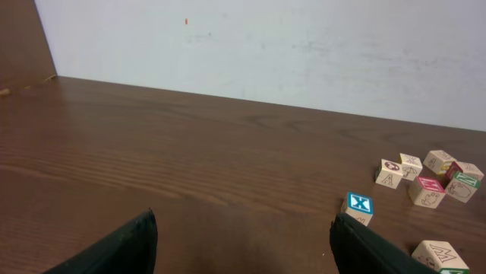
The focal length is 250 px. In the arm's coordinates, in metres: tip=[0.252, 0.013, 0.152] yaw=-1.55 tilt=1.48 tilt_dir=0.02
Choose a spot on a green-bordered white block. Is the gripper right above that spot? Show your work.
Green-bordered white block: at (463, 186)
Where the gripper would land: below the picture
Gap right in the picture ≈ 0.339 m
Gap up in the picture ≈ 0.211 m
Picture right, in the arm's axes = (cos(yaw), sin(yaw)) = (cos(-1.55), sin(-1.55)) = (0.021, -1.000)
Picture up, in the arm's axes = (-sin(yaw), cos(yaw)) = (1.000, 0.021)
Move = gap right × picture right + gap up × picture up = 0.339 × (0.021, -1.000) + 0.211 × (1.000, 0.021) = (0.218, -0.335) m
New position = tip + move = (0.252, 0.013) + (0.218, -0.335) = (0.470, -0.322) m
Distance to move = √(0.218² + (-0.335)²) = 0.400 m
Lined up (within 0.02 m)? 0.400 ≥ 0.02, so no
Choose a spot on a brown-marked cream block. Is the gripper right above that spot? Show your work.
Brown-marked cream block: at (389, 175)
Where the gripper would land: below the picture
Gap right in the picture ≈ 0.233 m
Gap up in the picture ≈ 0.224 m
Picture right, in the arm's axes = (cos(yaw), sin(yaw)) = (cos(-1.55), sin(-1.55)) = (0.021, -1.000)
Picture up, in the arm's axes = (-sin(yaw), cos(yaw)) = (1.000, 0.021)
Move = gap right × picture right + gap up × picture up = 0.233 × (0.021, -1.000) + 0.224 × (1.000, 0.021) = (0.229, -0.228) m
New position = tip + move = (0.252, 0.013) + (0.229, -0.228) = (0.481, -0.215) m
Distance to move = √(0.229² + (-0.228)²) = 0.323 m
Lined up (within 0.02 m)? 0.323 ≥ 0.02, so no
